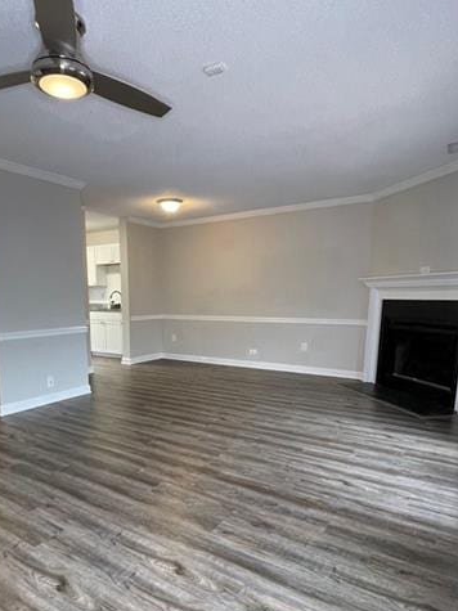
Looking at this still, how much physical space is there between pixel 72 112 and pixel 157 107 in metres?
1.02

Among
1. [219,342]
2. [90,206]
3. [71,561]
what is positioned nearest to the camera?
[71,561]

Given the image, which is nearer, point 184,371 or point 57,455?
point 57,455

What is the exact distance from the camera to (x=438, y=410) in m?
4.51

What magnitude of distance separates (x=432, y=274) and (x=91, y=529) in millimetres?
4373

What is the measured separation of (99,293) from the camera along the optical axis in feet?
28.6

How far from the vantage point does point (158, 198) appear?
18.7 feet

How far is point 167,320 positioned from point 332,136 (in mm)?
4838

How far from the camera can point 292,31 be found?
7.71 ft

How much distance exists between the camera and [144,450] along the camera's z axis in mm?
3121

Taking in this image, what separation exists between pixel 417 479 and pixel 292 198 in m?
4.33

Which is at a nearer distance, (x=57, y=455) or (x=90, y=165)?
(x=57, y=455)

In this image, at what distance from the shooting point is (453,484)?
9.23 ft

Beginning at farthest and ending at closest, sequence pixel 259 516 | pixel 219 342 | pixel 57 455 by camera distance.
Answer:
pixel 219 342
pixel 57 455
pixel 259 516

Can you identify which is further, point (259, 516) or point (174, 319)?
point (174, 319)

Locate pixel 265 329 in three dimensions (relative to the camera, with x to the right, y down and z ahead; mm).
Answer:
(568, 469, 6954)

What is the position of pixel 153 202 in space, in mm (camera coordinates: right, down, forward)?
(-1116, -1409, 5960)

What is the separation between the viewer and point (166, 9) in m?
2.09

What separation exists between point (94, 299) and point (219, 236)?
129 inches

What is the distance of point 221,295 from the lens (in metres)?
7.35

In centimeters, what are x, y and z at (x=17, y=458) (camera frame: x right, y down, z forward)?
(-166, 120, 282)

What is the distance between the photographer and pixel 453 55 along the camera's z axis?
8.88 feet

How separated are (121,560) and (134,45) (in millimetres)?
2660
